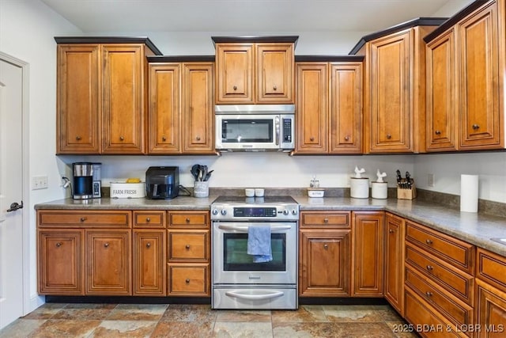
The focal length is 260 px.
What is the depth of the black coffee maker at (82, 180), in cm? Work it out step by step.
Endpoints: (82, 162), (82, 199)
Actual size ≈ 38.8 cm
Size in the image = 199 − 162 = 37 px
Depth = focal length × actual size / size in the image = 260 × 38.8 / 37 = 272.6 cm
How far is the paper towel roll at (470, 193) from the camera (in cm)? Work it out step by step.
Endpoints: (469, 174), (468, 212)
Actual size ≈ 29.9 cm
Size in the image = √((469 − 468)² + (212 − 174)²) = 38 px
Depth = focal length × actual size / size in the image = 260 × 29.9 / 38 = 204.6 cm
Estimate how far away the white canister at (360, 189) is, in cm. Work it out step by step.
Endpoints: (359, 177), (359, 198)
Actual size ≈ 23.0 cm
Size in the image = 198 − 177 = 21 px
Depth = focal length × actual size / size in the image = 260 × 23.0 / 21 = 284.8 cm
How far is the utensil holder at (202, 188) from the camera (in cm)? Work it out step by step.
Endpoints: (201, 181), (201, 197)
Actual size ≈ 18.6 cm
Size in the image = 197 − 181 = 16 px
Depth = focal length × actual size / size in the image = 260 × 18.6 / 16 = 302.2 cm
